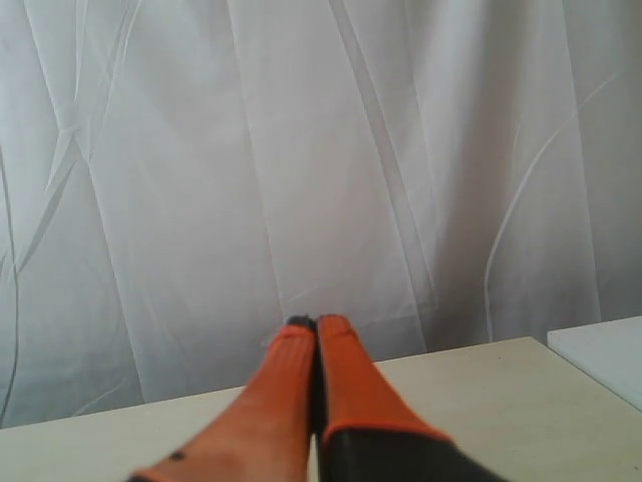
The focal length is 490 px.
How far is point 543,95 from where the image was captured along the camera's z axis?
75.8cm

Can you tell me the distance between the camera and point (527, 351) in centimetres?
67.6

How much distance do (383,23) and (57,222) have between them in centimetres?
56.8

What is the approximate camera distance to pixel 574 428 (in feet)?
1.644

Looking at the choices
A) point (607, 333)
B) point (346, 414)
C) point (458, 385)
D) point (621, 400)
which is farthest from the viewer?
point (607, 333)

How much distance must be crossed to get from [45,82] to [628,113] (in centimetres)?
87.4

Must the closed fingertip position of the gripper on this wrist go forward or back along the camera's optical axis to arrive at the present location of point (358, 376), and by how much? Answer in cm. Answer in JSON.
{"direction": "back", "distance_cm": 3.2}

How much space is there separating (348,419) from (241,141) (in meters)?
0.697

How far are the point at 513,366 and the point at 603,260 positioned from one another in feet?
0.978

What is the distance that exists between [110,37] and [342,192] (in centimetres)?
40.2

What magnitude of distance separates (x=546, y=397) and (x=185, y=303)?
520 millimetres

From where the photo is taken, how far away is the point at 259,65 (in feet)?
2.390

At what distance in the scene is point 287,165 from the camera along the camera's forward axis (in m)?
0.754

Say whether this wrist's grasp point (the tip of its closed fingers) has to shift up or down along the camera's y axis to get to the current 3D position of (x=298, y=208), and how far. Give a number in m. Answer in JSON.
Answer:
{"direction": "up", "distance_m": 0.050}

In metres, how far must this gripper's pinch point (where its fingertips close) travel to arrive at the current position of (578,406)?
0.529

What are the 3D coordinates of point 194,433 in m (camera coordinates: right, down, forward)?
(-0.148, 0.252, 0.591)

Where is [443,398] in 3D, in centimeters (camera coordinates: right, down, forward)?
(14.8, 21.0, 58.8)

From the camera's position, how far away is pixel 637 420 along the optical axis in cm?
49.8

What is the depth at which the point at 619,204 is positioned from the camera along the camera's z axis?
0.797 meters

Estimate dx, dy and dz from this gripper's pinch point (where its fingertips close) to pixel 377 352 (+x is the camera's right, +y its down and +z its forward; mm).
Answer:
(96, 185, 690)

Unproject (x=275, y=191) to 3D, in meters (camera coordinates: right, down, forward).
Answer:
(-0.067, -0.045, 0.759)

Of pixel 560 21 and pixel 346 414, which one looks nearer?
pixel 346 414

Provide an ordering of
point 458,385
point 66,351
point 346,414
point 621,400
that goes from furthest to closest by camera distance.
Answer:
point 66,351 → point 458,385 → point 621,400 → point 346,414

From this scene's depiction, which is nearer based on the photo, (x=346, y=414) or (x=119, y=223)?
(x=346, y=414)

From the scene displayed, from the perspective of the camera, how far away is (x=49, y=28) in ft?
2.323

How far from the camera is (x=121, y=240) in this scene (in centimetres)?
76.0

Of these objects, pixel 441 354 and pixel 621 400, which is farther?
pixel 441 354
